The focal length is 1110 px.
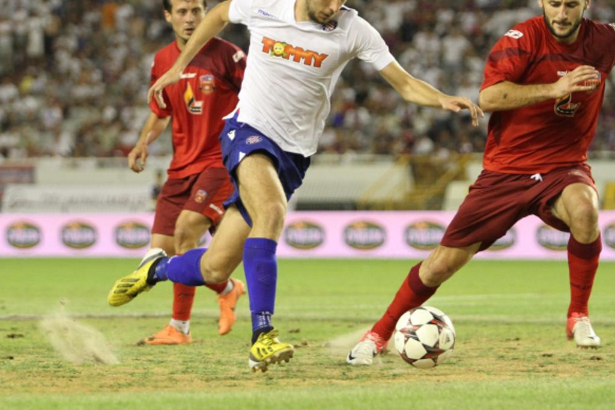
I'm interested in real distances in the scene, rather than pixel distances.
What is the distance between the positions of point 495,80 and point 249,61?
1.71m

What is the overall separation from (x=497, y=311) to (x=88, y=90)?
19755mm

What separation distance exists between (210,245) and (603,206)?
14085 mm

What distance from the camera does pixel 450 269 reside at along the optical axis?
7959 mm

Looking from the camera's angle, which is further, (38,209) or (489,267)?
(38,209)

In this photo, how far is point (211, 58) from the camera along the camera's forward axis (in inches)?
378

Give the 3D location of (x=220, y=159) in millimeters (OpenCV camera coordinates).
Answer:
(-747, -393, 9552)

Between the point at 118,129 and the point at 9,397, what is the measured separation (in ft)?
70.8

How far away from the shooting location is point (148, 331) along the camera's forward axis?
1030 centimetres

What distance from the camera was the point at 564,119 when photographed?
26.1 feet

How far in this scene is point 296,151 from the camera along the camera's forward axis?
7.62 m

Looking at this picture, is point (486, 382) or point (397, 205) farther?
point (397, 205)

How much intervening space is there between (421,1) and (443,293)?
16.1 m

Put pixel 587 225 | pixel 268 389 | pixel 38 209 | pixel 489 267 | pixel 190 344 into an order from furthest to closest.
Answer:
pixel 38 209 > pixel 489 267 > pixel 190 344 > pixel 587 225 > pixel 268 389

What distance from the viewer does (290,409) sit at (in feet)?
18.9

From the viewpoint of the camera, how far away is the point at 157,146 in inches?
1023

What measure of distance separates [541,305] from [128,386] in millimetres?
7071

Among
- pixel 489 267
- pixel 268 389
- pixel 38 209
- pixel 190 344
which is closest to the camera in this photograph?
pixel 268 389

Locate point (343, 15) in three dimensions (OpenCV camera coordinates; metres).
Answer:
(0.24, -1.28, 7.55)

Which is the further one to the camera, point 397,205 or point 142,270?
point 397,205

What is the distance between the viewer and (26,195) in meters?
23.5

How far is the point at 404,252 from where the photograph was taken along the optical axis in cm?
2096

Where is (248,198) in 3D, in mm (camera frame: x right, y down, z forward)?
(-384, -41, 7309)
